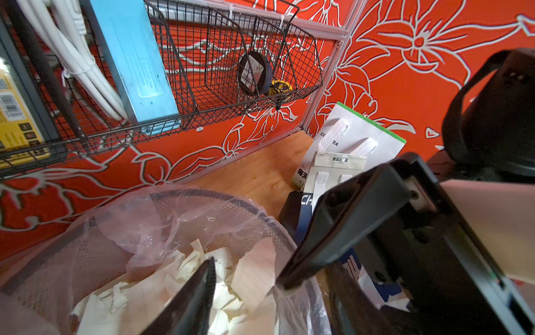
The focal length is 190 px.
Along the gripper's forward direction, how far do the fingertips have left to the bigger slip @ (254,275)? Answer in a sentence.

The along-axis distance from the fingertips to the bigger slip @ (254,275) works out to 2.8 inches.

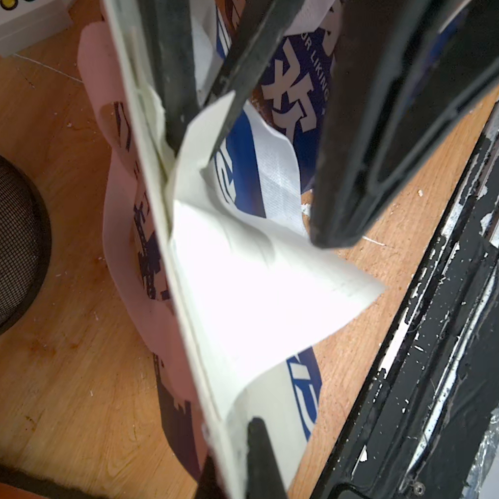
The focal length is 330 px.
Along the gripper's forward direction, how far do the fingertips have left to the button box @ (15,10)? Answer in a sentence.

The along-axis distance from the fingertips to the button box @ (15,10) works out to 12.4 inches.

